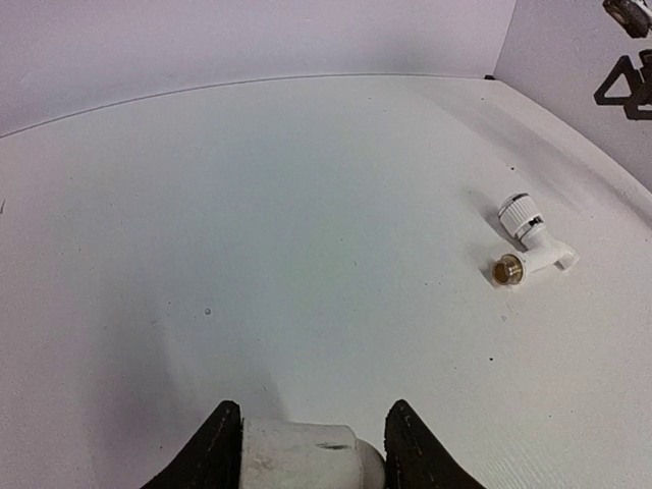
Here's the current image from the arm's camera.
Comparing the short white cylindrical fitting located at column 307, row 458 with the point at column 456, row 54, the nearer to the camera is the short white cylindrical fitting located at column 307, row 458.
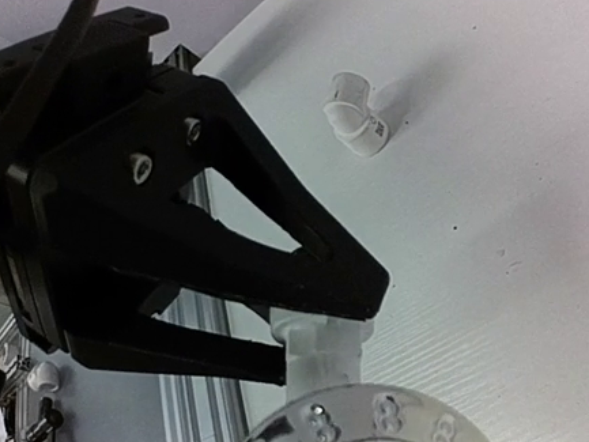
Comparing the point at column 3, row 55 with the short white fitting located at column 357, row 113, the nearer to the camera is the point at column 3, row 55.
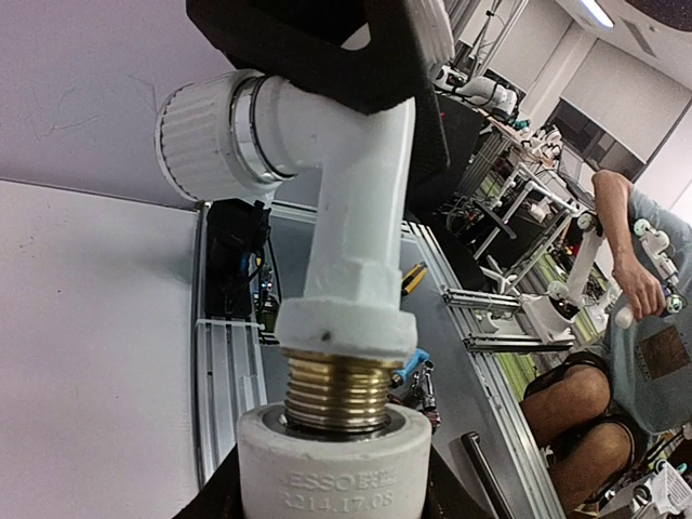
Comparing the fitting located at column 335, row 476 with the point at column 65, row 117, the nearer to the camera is the fitting located at column 335, row 476.
